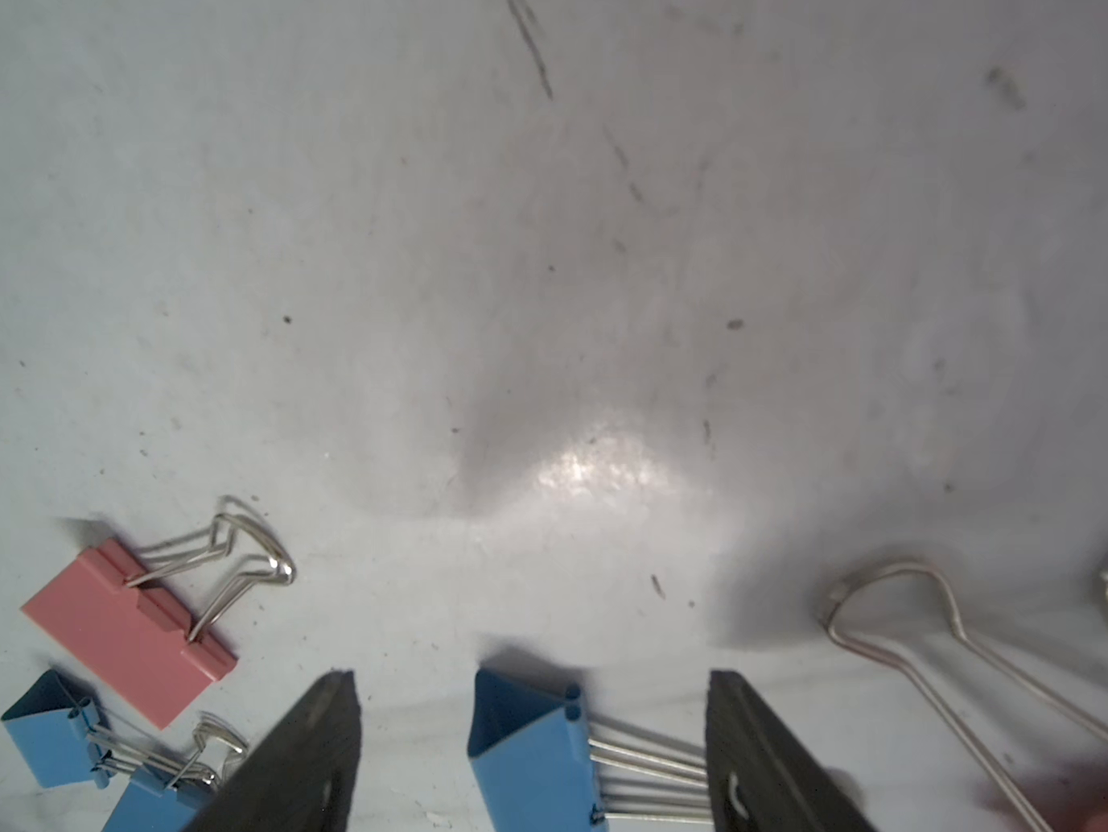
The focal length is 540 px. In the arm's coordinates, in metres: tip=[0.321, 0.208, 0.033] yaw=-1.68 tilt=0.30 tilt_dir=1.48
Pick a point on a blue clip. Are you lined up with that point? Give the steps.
Blue clip: at (527, 750)
Where the gripper would land: (561, 623)
Error right in the picture ~ -0.004 m
Error up in the picture ~ -0.028 m
Picture right, in the arm's axes = (cos(yaw), sin(yaw)) = (cos(-1.68), sin(-1.68)) = (-0.109, -0.994)
Picture up, in the arm's axes = (-sin(yaw), cos(yaw)) = (0.994, -0.109)
Move = error right * picture right + error up * picture up = -0.004 * (-0.109, -0.994) + (-0.028) * (0.994, -0.109) = (-0.027, 0.007) m
New position = tip + move = (0.321, 0.208) + (-0.027, 0.007) = (0.294, 0.215) m
Length of the move = sqrt((-0.027)**2 + 0.007**2) = 0.028 m
Lined up (within 0.02 m)? 0.028 >= 0.02, so no
